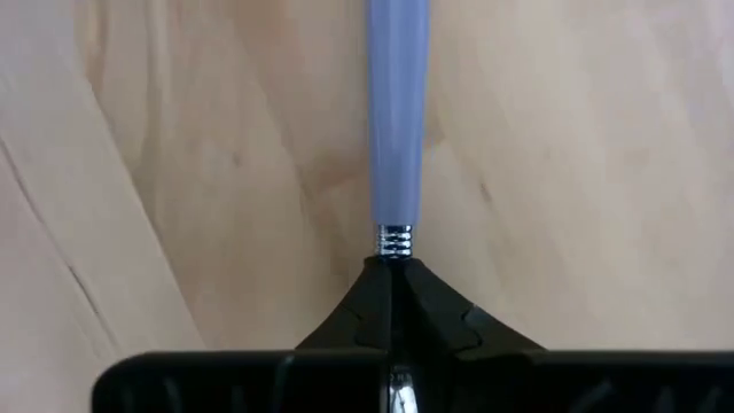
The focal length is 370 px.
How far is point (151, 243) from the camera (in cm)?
11.1
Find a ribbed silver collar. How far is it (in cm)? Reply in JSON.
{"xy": [396, 242], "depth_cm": 10.6}
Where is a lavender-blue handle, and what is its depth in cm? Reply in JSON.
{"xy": [398, 115], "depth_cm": 10.4}
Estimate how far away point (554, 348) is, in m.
0.12
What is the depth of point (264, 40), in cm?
11.0
